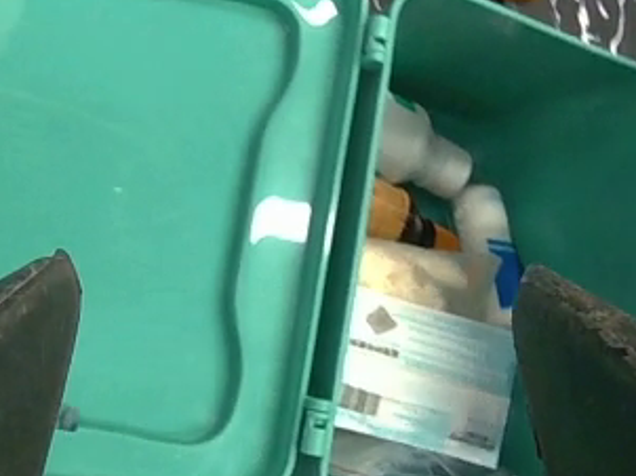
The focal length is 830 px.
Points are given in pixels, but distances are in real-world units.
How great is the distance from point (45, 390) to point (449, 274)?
259 mm

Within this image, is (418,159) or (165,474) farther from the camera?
(418,159)

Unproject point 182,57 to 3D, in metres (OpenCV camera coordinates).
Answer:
(-0.053, -0.070, 0.317)

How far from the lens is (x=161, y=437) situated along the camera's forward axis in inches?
11.91

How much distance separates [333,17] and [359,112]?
1.59 inches

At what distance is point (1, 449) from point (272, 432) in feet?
0.620

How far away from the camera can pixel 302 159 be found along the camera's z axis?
31.5 centimetres

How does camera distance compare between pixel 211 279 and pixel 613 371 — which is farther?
pixel 211 279

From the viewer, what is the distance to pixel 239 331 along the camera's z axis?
304 millimetres

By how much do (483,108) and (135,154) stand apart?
213mm

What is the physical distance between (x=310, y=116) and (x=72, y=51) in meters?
0.094

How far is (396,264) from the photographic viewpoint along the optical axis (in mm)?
363

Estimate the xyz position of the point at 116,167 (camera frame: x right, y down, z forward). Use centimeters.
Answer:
(-7.5, -2.7, 30.7)

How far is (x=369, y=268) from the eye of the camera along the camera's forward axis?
0.356 m

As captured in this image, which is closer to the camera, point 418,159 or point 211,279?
point 211,279

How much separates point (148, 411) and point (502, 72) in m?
0.230

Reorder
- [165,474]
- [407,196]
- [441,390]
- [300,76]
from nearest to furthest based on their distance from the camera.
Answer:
[165,474] → [300,76] → [441,390] → [407,196]

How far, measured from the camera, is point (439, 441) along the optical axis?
35.6 centimetres

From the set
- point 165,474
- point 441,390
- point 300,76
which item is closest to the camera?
point 165,474

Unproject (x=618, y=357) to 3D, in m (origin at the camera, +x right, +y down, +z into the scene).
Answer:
(0.037, 0.014, 0.103)

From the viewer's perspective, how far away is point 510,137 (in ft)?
1.495

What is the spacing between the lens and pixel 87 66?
1.007 ft

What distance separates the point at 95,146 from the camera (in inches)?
12.04
